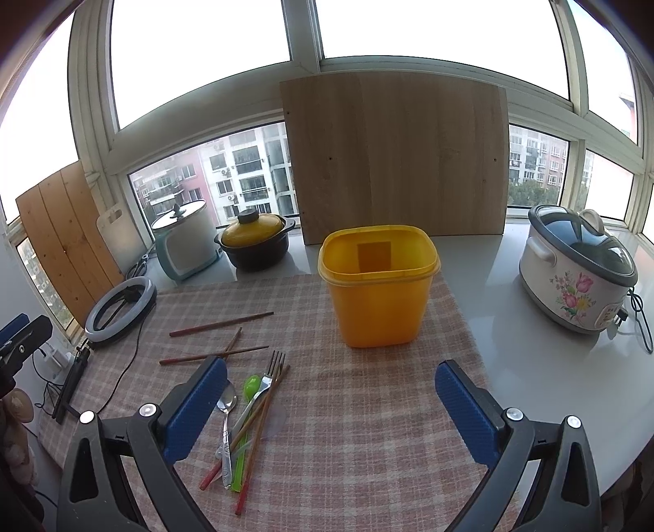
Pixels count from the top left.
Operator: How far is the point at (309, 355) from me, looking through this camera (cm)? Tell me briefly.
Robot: Around 35 cm.
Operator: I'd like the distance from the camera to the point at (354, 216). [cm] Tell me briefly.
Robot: Looks like 56 cm.
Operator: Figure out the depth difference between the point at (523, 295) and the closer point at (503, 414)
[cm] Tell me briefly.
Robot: It's 32 cm farther away.
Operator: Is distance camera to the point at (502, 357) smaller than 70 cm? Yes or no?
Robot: yes
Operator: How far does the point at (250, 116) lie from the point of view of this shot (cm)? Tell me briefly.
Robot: Its depth is about 47 cm.
